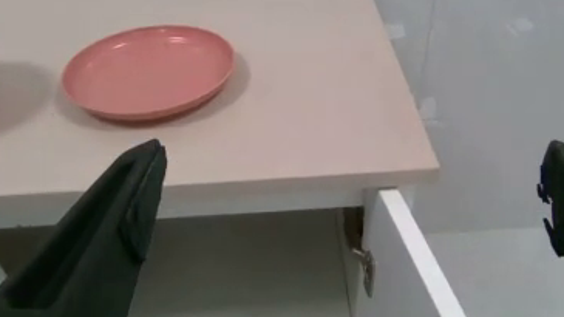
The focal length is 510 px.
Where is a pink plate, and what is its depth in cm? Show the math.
Position in the image: (152, 70)
Opposite edges: (64, 73), (231, 73)
Size in the image = 231 - 64 = 167 px
Actual size: about 16.5 cm
Depth = focal length * actual size / size in the image = 510 * 16.5 / 167 = 50.4 cm
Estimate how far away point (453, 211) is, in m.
1.364
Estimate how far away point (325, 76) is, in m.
0.504
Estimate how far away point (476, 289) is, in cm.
114.9
